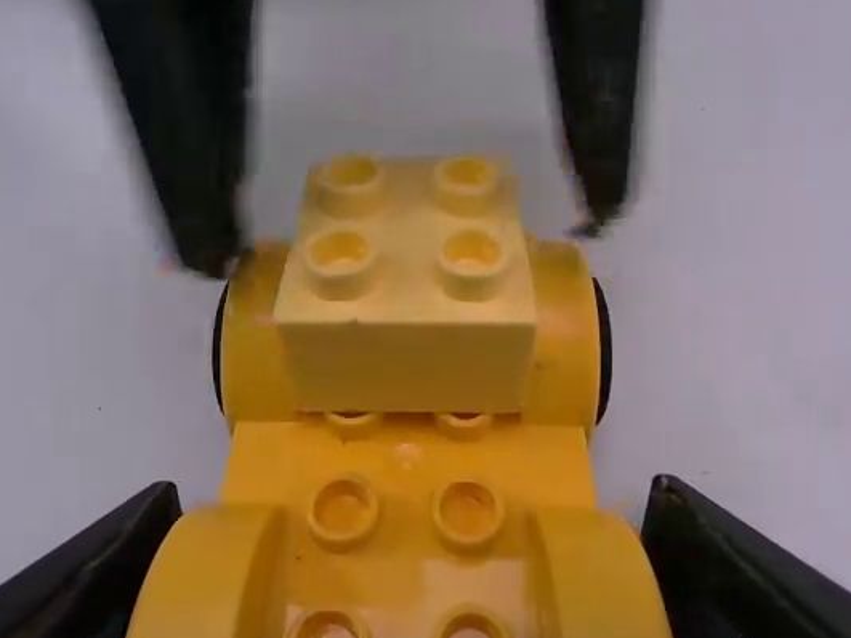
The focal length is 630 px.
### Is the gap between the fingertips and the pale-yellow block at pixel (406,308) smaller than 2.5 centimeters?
No

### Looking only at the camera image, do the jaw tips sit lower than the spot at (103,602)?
No

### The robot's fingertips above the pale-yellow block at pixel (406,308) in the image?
No

